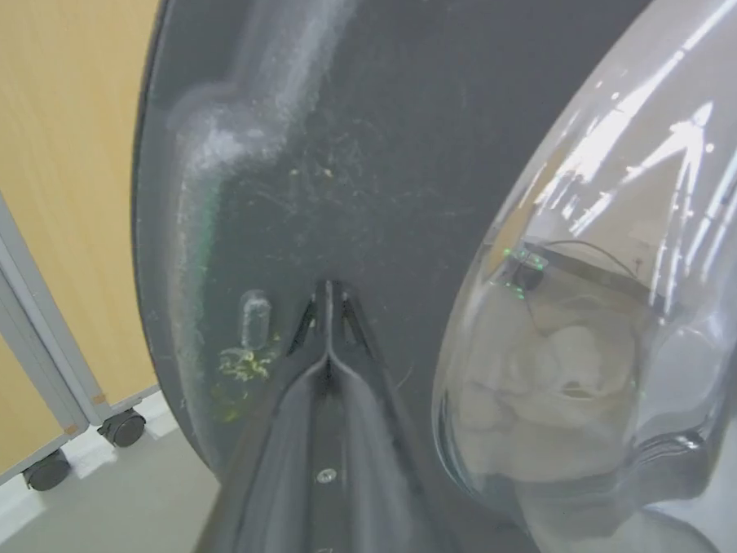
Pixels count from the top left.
I'd like the distance from the camera to point 92,324. Use cm.

The distance from the camera to point 92,324 is 42.2 cm.

Depth check: is point 68,389 in front of point 11,331 from the camera's point of view?

No

How far from the camera would you say point 56,170 is? Use cm.

Relative to the camera, point 56,170 sits at a depth of 33.1 cm.

I'm checking: point 99,276 further than 20 cm from the camera?

Yes

I need to know: is point 38,370 over 20 cm from the camera?

Yes

